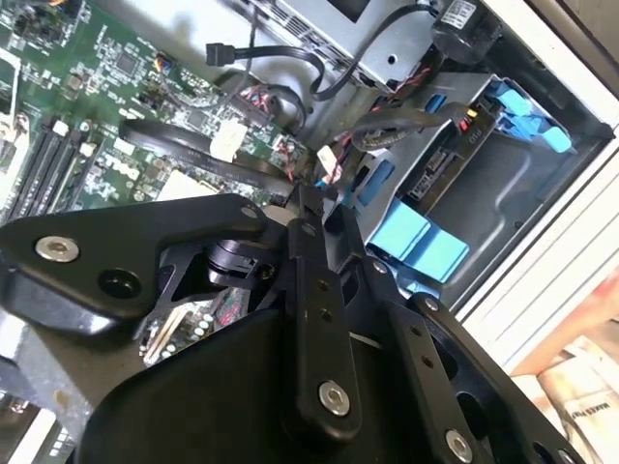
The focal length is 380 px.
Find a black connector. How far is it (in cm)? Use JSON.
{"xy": [220, 55], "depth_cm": 24.7}
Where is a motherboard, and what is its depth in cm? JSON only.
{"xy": [78, 72], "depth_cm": 26.6}
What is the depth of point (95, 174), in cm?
29.4
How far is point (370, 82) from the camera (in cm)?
24.1
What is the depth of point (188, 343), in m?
0.360
